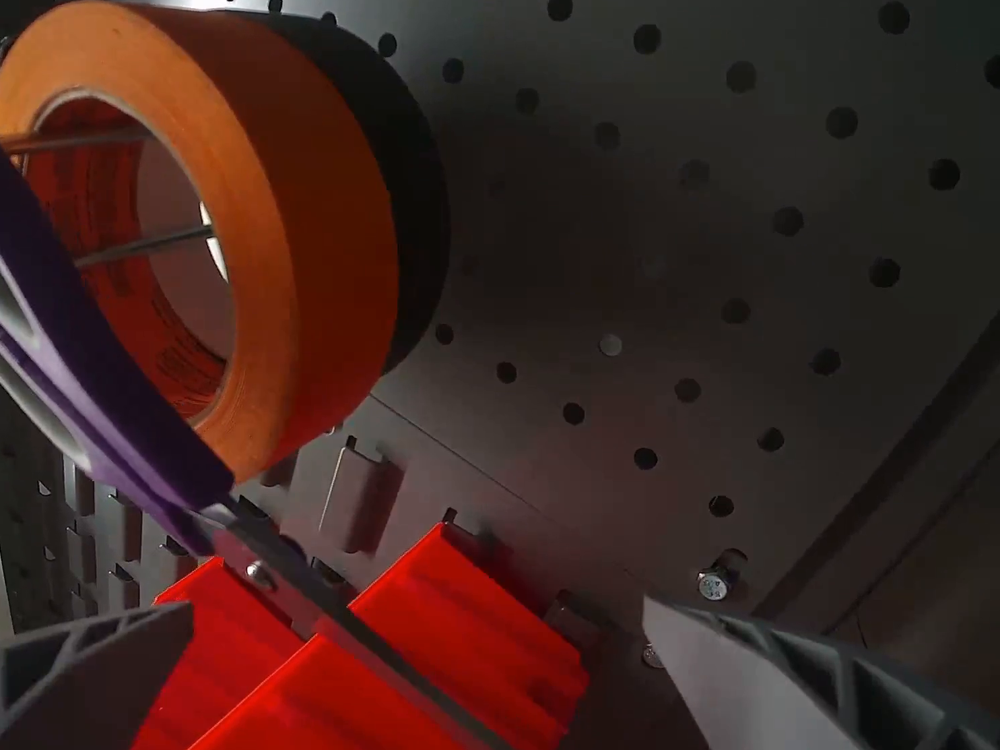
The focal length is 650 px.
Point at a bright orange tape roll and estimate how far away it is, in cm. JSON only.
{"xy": [264, 138], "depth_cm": 12.1}
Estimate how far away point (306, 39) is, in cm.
14.6
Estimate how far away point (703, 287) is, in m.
0.167
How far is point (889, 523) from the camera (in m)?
0.161
